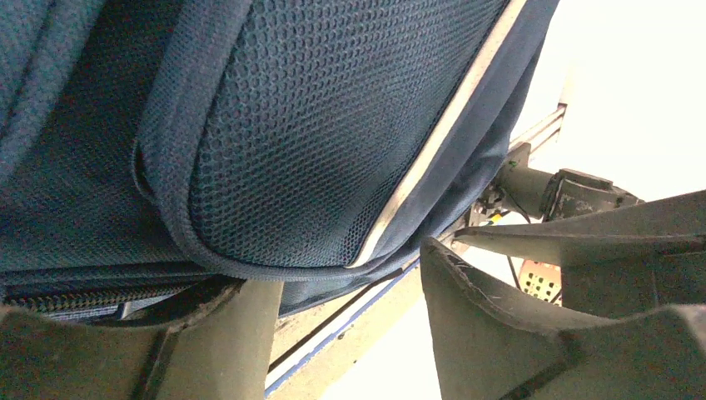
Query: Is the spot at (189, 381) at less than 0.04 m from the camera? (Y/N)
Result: N.
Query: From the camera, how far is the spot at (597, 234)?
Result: 0.165 m.
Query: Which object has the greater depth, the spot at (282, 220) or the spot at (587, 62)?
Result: The spot at (587, 62).
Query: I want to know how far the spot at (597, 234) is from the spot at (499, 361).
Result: 0.132 m.
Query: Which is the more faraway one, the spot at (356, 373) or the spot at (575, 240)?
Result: The spot at (356, 373).
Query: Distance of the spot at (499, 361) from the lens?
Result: 0.066 m.
